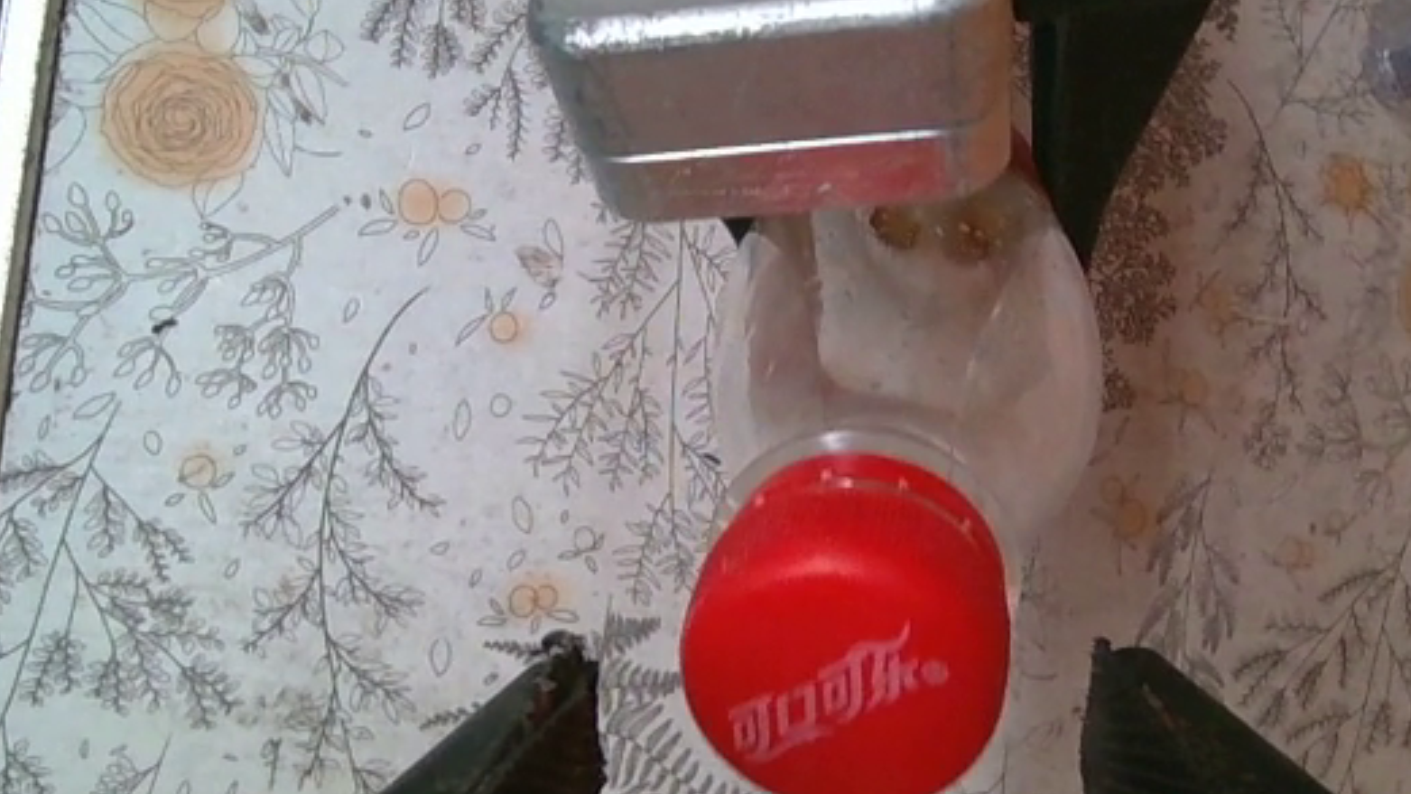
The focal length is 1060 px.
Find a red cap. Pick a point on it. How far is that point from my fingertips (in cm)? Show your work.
Where the fingertips would meet: pixel (841, 699), depth ≈ 9.6 cm
Red cap: pixel (849, 613), depth ≈ 9.0 cm
Forward = object depth − fingertip depth = 9.0 − 9.6 = -0.6 cm
Right of the fingertips ≈ 0.1 cm
Down from the fingertips ≈ -0.9 cm
Total distance = √(forward² + right² + down²) = √((-0.6)² + 0.1² + (-0.9)²) = 1.1 cm
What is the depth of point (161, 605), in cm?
28.1
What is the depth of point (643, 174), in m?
0.097
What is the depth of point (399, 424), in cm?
29.5
